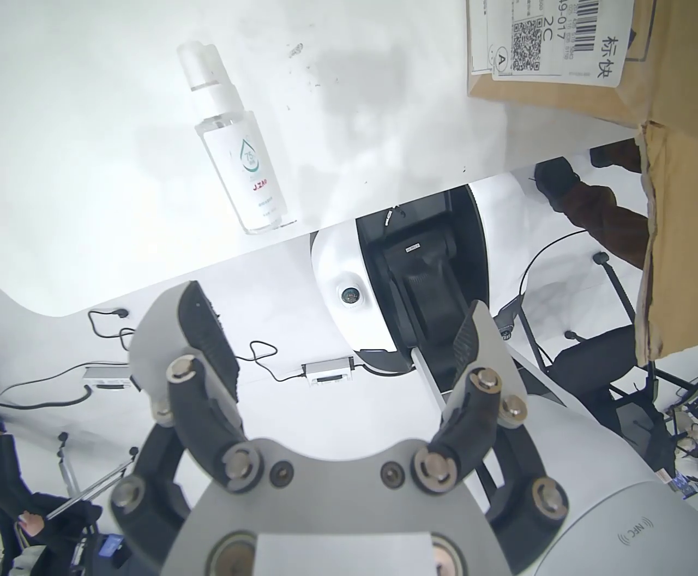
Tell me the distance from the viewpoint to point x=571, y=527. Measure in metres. 0.243 m
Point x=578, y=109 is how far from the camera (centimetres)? 12.2 cm
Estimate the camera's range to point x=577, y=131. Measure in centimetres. 24.4 cm
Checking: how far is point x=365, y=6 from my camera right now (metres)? 0.176 m
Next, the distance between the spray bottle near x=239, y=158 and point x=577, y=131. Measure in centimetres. 32.9 cm
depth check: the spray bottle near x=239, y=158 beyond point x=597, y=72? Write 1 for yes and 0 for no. 1
